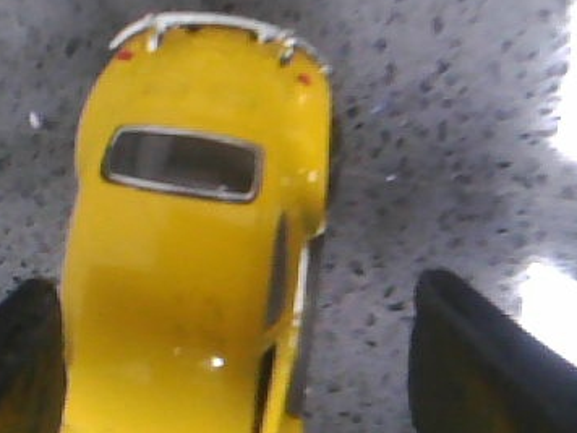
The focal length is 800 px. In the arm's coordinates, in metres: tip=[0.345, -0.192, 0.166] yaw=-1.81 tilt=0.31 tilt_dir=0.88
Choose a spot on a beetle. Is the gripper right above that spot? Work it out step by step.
Beetle: pixel (196, 291)
Where the gripper would land: (230, 363)
Offset right in the image ≈ -0.006 m
Offset up in the image ≈ 0.010 m
Image right, in the arm's axes = (cos(yaw), sin(yaw)) = (cos(-1.81), sin(-1.81)) = (-0.237, -0.972)
Image up, in the arm's axes = (-sin(yaw), cos(yaw)) = (0.972, -0.237)
Move = offset right * image right + offset up * image up = -0.006 * (-0.237, -0.972) + 0.010 * (0.972, -0.237) = (0.011, 0.003) m
Target = tip + move = (0.345, -0.192) + (0.011, 0.003) = (0.356, -0.189) m
Distance to move = sqrt(0.011^2 + 0.003^2) = 0.011 m
Lined up (within 0.02 m)? 0.011 < 0.02, so yes
